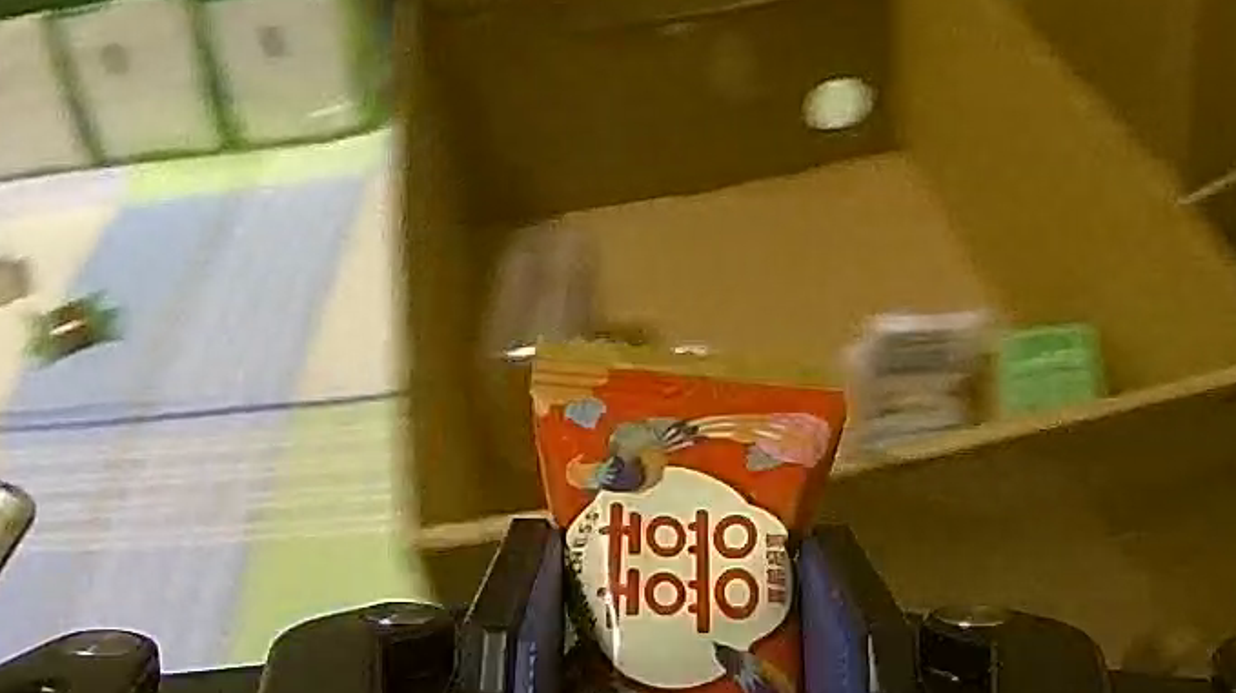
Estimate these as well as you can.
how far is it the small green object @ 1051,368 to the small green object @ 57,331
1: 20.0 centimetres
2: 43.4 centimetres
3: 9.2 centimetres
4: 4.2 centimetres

2

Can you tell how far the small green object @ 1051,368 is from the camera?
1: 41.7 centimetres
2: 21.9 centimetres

1

